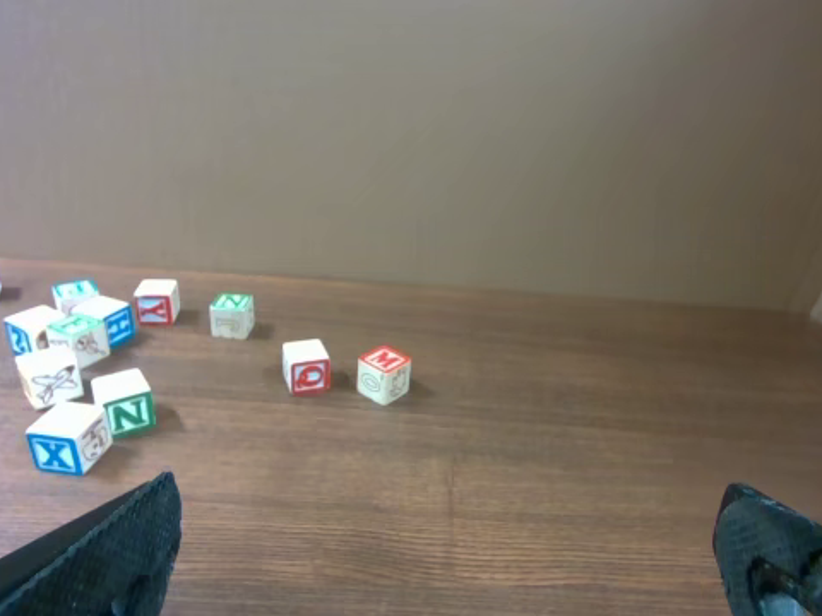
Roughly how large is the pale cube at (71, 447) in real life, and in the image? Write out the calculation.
Actual size ≈ 4.4 cm
Endpoints: (58, 406), (80, 474)
Size in the image = √((80 − 58)² + (474 − 406)²) = 71 px
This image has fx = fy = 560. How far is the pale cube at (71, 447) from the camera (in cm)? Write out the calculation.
Distance from the camera = focal length × actual size / size in the image = 560 × 4.4 / 71 = 34.7 cm
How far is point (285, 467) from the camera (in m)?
0.355
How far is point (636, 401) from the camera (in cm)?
47.1
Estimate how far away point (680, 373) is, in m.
0.523
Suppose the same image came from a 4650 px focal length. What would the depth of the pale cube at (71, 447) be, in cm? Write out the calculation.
Distance from the camera = focal length × actual size / size in the image = 4650 × 4.4 / 71 = 288.2 cm
